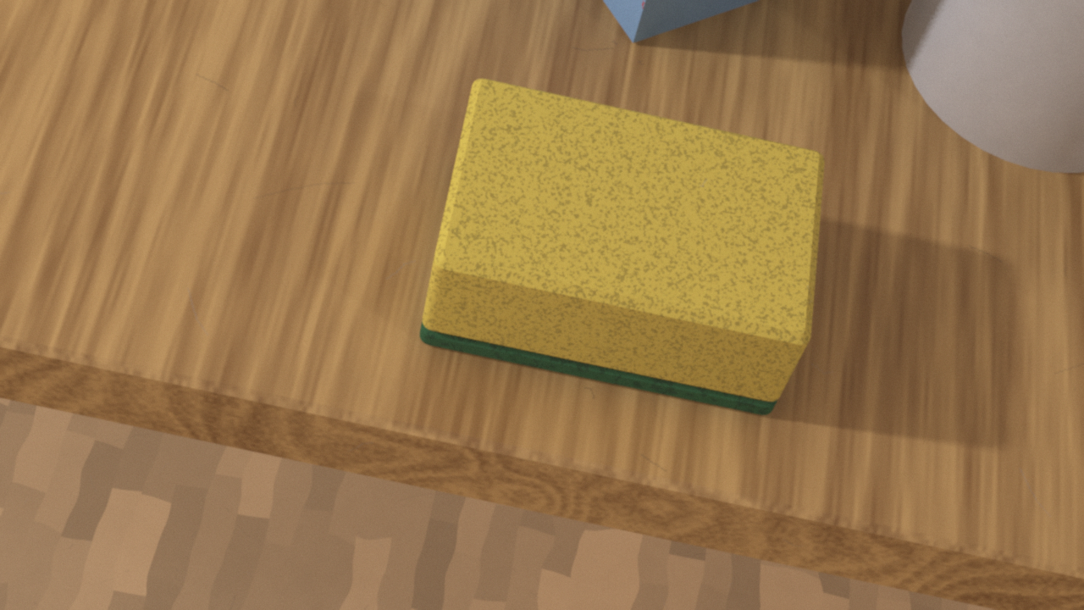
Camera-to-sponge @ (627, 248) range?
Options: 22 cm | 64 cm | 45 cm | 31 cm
45 cm
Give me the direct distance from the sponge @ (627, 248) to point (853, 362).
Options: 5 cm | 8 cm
8 cm
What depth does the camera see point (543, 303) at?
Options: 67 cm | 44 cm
44 cm
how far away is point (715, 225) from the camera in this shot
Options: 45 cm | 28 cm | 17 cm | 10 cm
45 cm
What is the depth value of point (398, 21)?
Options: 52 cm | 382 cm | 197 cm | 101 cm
52 cm
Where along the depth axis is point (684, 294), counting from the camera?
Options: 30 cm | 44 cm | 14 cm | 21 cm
44 cm
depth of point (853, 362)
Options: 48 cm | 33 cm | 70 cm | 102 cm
48 cm
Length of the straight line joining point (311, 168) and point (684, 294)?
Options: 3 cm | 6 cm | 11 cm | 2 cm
11 cm
